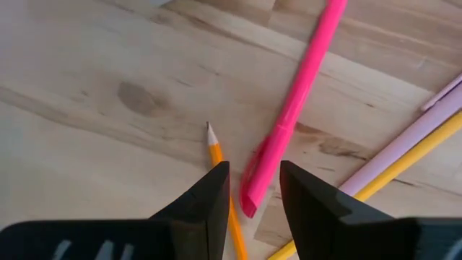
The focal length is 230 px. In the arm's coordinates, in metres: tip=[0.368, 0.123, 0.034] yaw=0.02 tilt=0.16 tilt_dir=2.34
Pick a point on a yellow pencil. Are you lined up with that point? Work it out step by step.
Yellow pencil: pixel (214, 144)
Where the gripper would land: (258, 143)
Error right in the picture ≈ -0.028 m
Error up in the picture ≈ 0.000 m
Picture right, in the arm's axes = (cos(yaw), sin(yaw)) = (cos(0.02), sin(0.02)) = (1.000, 0.020)
Picture up, in the arm's axes = (-sin(yaw), cos(yaw)) = (-0.020, 1.000)
Move = error right × picture right + error up × picture up = -0.028 × (1.000, 0.020) + 0.000 × (-0.020, 1.000) = (-0.028, -0.001) m
Target = tip + move = (0.368, 0.123) + (-0.028, -0.001) = (0.340, 0.122) m
Length of the move = √((-0.028)² + (-0.001)²) = 0.028 m
Lined up (within 0.02 m)? 0.028 ≥ 0.02, so no
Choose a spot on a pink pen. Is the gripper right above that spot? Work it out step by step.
Pink pen: pixel (265, 161)
Where the gripper would land: (258, 143)
Error right in the picture ≈ 0.004 m
Error up in the picture ≈ -0.011 m
Picture right, in the arm's axes = (cos(yaw), sin(yaw)) = (cos(0.02), sin(0.02)) = (1.000, 0.020)
Picture up, in the arm's axes = (-sin(yaw), cos(yaw)) = (-0.020, 1.000)
Move = error right × picture right + error up × picture up = 0.004 × (1.000, 0.020) + (-0.011) × (-0.020, 1.000) = (0.004, -0.011) m
Target = tip + move = (0.368, 0.123) + (0.004, -0.011) = (0.372, 0.112) m
Length of the move = √(0.004² + (-0.011)²) = 0.012 m
Lined up (within 0.02 m)? 0.012 < 0.02, so yes
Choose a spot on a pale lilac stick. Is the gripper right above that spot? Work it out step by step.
Pale lilac stick: pixel (446, 107)
Where the gripper would land: (258, 143)
Error right in the picture ≈ 0.109 m
Error up in the picture ≈ 0.025 m
Picture right, in the arm's axes = (cos(yaw), sin(yaw)) = (cos(0.02), sin(0.02)) = (1.000, 0.020)
Picture up, in the arm's axes = (-sin(yaw), cos(yaw)) = (-0.020, 1.000)
Move = error right × picture right + error up × picture up = 0.109 × (1.000, 0.020) + 0.025 × (-0.020, 1.000) = (0.108, 0.027) m
Target = tip + move = (0.368, 0.123) + (0.108, 0.027) = (0.476, 0.150) m
Length of the move = √(0.108² + 0.027²) = 0.111 m
Lined up (within 0.02 m)? 0.111 ≥ 0.02, so no
